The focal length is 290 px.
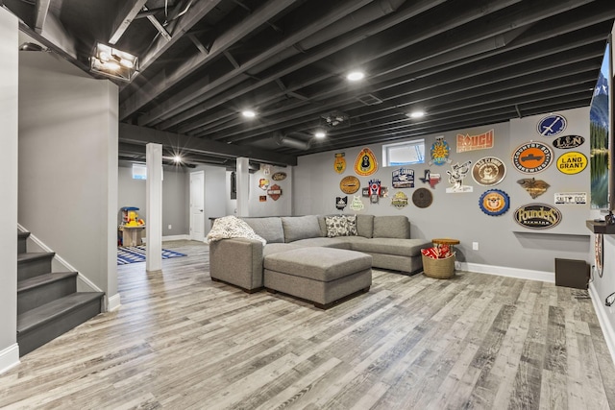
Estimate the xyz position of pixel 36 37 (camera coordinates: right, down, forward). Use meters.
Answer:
(-2.09, -1.29, 2.21)

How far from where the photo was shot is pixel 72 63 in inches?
108

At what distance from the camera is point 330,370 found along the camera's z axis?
1859mm

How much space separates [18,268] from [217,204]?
599 centimetres

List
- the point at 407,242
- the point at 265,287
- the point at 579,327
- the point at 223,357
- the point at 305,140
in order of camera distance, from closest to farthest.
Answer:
the point at 223,357 < the point at 579,327 < the point at 265,287 < the point at 407,242 < the point at 305,140

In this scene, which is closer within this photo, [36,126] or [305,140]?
[36,126]

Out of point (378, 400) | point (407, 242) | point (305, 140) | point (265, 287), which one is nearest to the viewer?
point (378, 400)

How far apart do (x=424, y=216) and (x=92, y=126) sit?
4914 mm

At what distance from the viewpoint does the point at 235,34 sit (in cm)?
213

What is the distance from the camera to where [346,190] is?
6254 millimetres

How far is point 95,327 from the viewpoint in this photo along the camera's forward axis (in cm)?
247

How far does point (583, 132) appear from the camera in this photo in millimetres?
3727

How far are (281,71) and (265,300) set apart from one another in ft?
7.85

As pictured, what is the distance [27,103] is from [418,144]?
5.37 m

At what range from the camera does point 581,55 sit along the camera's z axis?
2434mm

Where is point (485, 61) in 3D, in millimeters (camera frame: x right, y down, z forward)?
(1653, -1328, 2666)

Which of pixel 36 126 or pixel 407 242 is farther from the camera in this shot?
pixel 407 242

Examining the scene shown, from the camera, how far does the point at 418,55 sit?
2.47m

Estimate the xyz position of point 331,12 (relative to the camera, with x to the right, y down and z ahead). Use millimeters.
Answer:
(155, -1267, 1895)

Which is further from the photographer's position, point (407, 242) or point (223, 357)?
point (407, 242)

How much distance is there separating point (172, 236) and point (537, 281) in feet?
28.8

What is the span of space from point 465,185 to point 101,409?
200 inches

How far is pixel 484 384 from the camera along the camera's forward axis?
1724 mm
